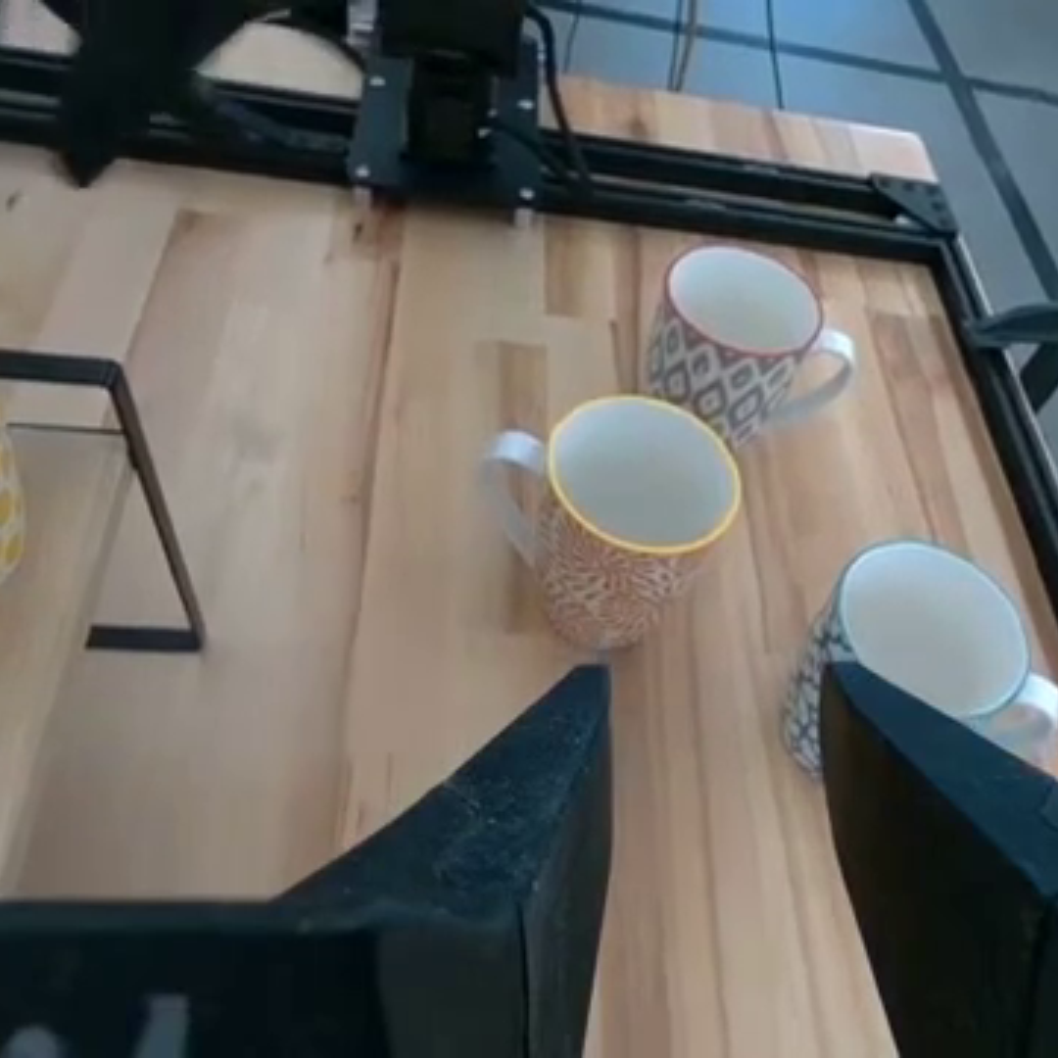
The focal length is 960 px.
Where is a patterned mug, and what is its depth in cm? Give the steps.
Position in the image: (639, 501)
Edges: (576, 410), (672, 602)
Apparent size = sqrt((672 - 576)^2 + (602 - 410)^2) = 215 px
Physical size ≈ 9.5 cm
Distance = focal length * physical size / apparent size = 960 * 9.5 / 215 = 42.4 cm
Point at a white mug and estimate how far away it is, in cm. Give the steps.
Position in the image: (921, 618)
Edges: (801, 661), (1030, 646)
Apparent size = sqrt((1030 - 801)^2 + (661 - 646)^2) = 229 px
Physical size ≈ 9.5 cm
Distance = focal length * physical size / apparent size = 960 * 9.5 / 229 = 39.8 cm
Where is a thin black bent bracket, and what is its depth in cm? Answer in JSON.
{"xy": [51, 368], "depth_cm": 28.6}
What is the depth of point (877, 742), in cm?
8.7
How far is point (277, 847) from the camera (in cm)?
39.3
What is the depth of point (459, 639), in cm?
46.7
